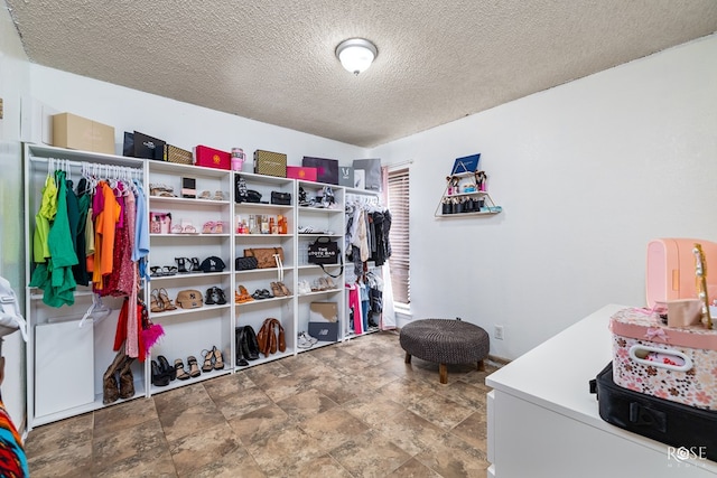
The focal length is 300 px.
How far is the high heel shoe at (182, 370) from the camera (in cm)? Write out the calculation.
Edges: (180, 358), (183, 380)
True size across the view ≈ 20.1 cm
Size in pixels = √((183 - 180)² + (380 - 358)²) = 22 px
Distance = focal length · true size / size in pixels = 300 · 20.1 / 22 = 274.1 cm
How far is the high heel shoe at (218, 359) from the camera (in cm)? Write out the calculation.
Edges: (215, 346), (217, 370)
True size across the view ≈ 24.0 cm
Size in pixels = √((217 - 215)² + (370 - 346)²) = 24 px
Distance = focal length · true size / size in pixels = 300 · 24.0 / 24 = 300.0 cm
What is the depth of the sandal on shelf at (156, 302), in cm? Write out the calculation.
Edges: (152, 290), (158, 312)
True size across the view ≈ 21.0 cm
Size in pixels = √((158 - 152)² + (312 - 290)²) = 23 px
Distance = focal length · true size / size in pixels = 300 · 21.0 / 23 = 273.9 cm
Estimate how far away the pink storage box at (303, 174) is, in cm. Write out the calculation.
Edges: (286, 171), (317, 174)
True size across the view ≈ 36.2 cm
Size in pixels = √((317 - 286)² + (174 - 171)²) = 31 px
Distance = focal length · true size / size in pixels = 300 · 36.2 / 31 = 350.3 cm
